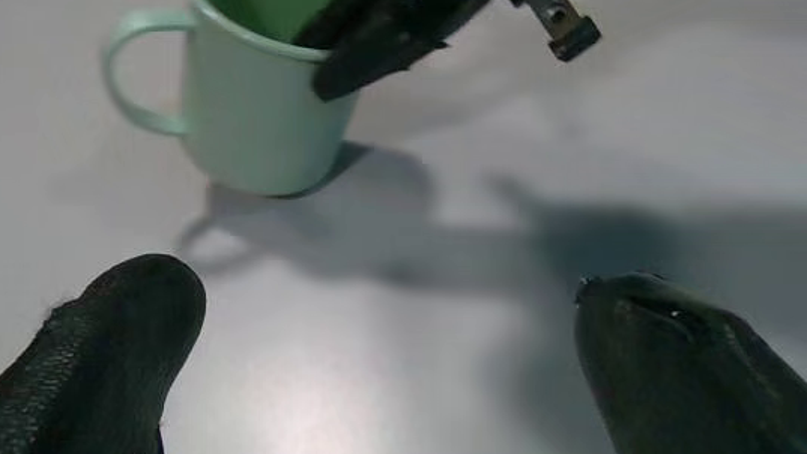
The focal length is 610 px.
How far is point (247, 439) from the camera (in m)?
0.222
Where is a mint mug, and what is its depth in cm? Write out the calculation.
Location: (251, 122)
Endpoints: (119, 23), (356, 98)
Size in the image = √((356 - 119)² + (98 - 23)²) = 249 px
True size ≈ 10.2 cm
Depth = focal length × true size / size in the image = 610 × 10.2 / 249 = 25.0 cm
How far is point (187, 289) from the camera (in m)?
0.098
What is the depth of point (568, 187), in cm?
27.8
